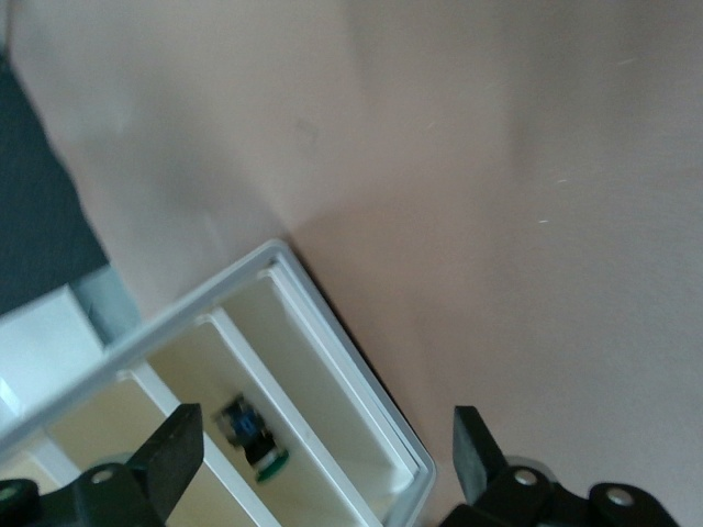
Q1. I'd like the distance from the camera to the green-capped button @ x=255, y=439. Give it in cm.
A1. 39.7 cm.

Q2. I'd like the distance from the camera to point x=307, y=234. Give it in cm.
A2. 36.9 cm.

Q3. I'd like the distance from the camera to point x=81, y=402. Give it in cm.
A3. 27.7 cm.

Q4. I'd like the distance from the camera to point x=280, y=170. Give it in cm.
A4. 34.9 cm.

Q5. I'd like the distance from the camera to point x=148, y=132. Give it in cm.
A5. 43.8 cm.

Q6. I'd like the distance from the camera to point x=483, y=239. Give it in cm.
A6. 26.8 cm.

